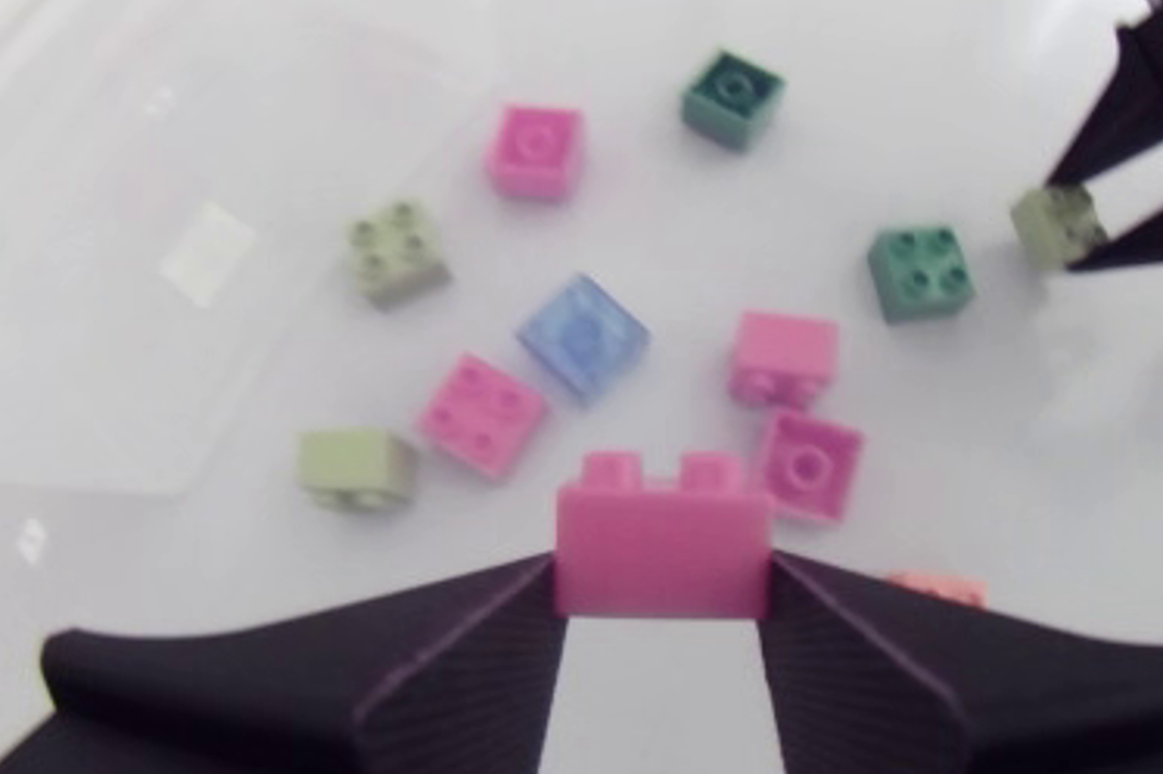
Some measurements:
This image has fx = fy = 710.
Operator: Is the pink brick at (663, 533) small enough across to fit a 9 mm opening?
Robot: no
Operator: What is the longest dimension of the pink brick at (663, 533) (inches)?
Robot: Maybe 1.2 in.
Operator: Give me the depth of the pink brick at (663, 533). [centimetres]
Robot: 9.8 cm, roughly.
